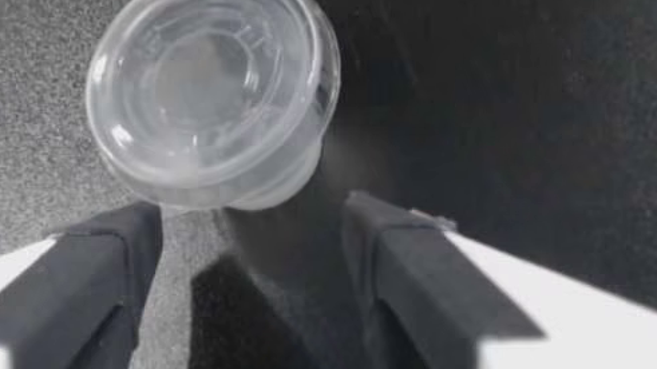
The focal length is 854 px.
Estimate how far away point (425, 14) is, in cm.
16.7
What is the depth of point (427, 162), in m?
0.157
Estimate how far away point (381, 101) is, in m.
0.164
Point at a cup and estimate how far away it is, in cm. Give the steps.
Position in the image: (212, 83)
Opposite edges: (86, 86), (339, 86)
Apparent span = 339 - 86 = 253 px
Real span ~ 4.3 cm
Depth = focal length * real span / apparent span = 854 * 4.3 / 253 = 14.5 cm
